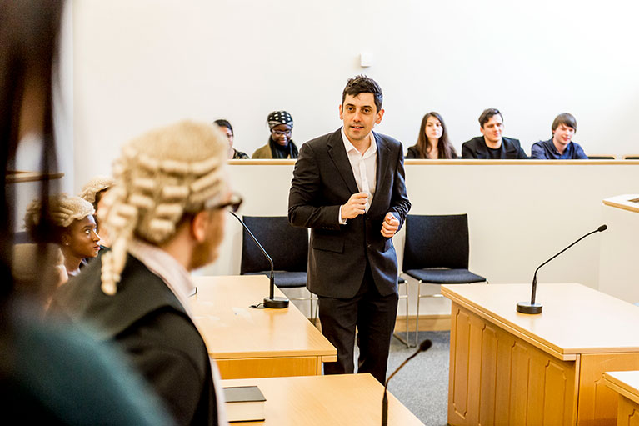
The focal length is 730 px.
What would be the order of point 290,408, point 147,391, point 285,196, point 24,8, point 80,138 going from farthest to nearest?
point 285,196 > point 290,408 > point 147,391 > point 80,138 > point 24,8

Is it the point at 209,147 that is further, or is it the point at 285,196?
the point at 285,196

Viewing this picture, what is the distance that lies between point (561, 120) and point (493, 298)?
4141 millimetres

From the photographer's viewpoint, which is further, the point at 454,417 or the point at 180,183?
the point at 454,417

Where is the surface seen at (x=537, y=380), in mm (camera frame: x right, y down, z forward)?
(912, 700, 3049)

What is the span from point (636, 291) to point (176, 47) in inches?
201

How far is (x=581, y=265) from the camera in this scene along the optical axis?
5977 mm

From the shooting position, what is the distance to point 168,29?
24.7 feet

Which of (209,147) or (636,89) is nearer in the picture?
(209,147)

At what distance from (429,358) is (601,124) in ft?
16.2

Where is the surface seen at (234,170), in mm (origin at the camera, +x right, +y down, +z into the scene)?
(-644, -322, 5531)

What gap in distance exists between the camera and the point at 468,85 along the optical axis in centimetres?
840

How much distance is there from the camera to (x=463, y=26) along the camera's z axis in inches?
327

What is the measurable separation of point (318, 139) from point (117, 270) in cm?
264

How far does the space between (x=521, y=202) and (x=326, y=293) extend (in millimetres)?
2988

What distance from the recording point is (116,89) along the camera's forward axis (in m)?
7.36

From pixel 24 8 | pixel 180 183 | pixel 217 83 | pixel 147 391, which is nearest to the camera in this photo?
pixel 24 8

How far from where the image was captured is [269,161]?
5543 mm

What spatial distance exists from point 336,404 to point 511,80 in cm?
710

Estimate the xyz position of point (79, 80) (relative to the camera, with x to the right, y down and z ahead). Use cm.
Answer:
(-13, -7, 40)

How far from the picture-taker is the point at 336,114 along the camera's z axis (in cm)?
805

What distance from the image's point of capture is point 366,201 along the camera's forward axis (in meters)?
3.33

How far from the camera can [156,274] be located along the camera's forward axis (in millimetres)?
870
